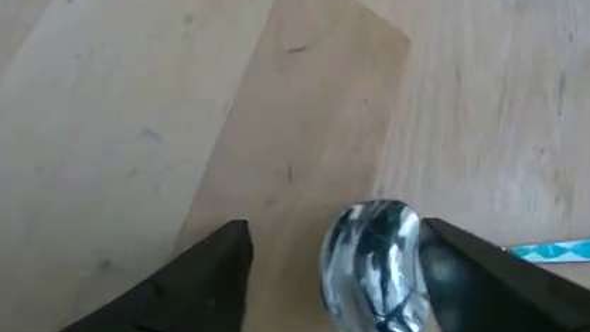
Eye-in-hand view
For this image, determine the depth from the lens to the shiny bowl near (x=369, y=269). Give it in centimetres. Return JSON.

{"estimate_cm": 8.5}

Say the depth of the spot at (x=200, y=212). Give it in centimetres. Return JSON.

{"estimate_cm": 8.8}

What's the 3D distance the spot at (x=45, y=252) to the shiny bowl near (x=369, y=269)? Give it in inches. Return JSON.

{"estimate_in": 2.2}

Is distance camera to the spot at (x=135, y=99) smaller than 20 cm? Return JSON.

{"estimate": true}

